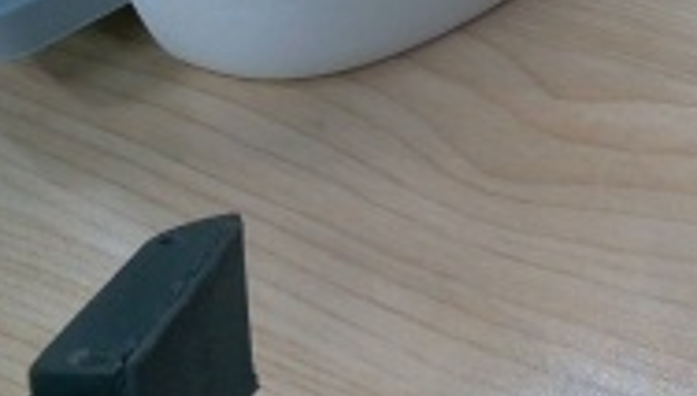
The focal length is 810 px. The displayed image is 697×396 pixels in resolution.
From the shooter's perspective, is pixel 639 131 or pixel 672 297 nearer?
pixel 672 297

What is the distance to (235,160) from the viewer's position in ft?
0.558

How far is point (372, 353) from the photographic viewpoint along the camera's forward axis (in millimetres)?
137

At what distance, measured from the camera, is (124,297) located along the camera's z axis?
0.266 ft

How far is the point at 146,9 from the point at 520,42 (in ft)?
0.262

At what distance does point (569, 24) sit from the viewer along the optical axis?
17.9 centimetres

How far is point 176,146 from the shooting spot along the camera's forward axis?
0.176 meters

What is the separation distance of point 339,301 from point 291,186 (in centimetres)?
3.0

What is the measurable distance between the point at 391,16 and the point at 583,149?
4.8cm

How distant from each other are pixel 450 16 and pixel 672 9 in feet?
0.169

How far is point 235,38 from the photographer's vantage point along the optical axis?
168mm

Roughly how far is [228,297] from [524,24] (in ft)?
0.376

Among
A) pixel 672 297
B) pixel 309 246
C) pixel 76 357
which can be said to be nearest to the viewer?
pixel 76 357

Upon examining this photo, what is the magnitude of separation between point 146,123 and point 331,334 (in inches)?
2.77

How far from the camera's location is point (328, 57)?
6.78 inches

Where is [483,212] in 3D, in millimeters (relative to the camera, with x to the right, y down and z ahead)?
(26, 3, 151)

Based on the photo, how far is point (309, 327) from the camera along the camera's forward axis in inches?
5.59

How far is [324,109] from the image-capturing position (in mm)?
175

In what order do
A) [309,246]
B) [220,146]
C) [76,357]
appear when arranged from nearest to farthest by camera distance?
1. [76,357]
2. [309,246]
3. [220,146]

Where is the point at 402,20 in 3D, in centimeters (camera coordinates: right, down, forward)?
(1.2, -3.7, 16.8)

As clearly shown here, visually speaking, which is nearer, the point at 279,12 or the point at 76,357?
the point at 76,357

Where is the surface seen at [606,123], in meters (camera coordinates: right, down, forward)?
(0.052, -0.015, 0.159)

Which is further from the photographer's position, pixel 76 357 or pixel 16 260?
pixel 16 260
